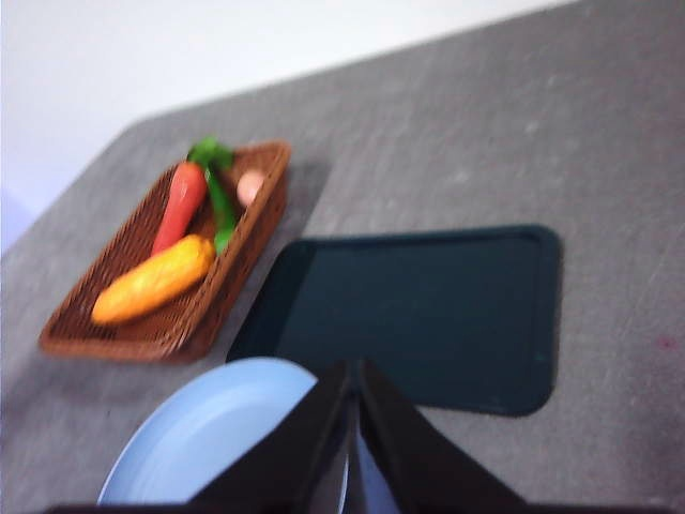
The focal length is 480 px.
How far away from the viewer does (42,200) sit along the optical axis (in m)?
1.25

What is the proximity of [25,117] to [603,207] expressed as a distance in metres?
1.16

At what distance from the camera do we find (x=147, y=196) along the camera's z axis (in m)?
0.57

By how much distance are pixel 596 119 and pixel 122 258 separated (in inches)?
19.98

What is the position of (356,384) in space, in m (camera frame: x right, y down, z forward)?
(0.001, 0.030, 0.110)

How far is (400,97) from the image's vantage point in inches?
24.97

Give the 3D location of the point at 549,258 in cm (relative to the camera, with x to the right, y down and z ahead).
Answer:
(15.0, 0.2, 36.5)

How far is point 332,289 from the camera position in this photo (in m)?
0.43

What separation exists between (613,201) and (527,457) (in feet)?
0.71

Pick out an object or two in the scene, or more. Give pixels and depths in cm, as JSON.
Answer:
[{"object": "plate", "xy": [208, 427], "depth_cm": 39.2}, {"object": "flat black tray", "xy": [423, 316], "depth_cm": 37.6}, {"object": "corn", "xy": [152, 280], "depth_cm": 48.1}, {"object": "grey tabletop", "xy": [483, 129], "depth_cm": 51.7}]

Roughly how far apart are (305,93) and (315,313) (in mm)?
461

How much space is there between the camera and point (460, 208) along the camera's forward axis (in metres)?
0.45

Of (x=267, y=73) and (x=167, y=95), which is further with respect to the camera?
(x=167, y=95)

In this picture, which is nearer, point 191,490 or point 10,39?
point 191,490

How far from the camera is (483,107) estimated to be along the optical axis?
54.4cm

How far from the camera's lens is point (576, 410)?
11.38 inches

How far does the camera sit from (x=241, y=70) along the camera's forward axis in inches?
33.27

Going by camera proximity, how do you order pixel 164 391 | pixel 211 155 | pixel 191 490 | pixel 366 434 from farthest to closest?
pixel 211 155 → pixel 164 391 → pixel 191 490 → pixel 366 434
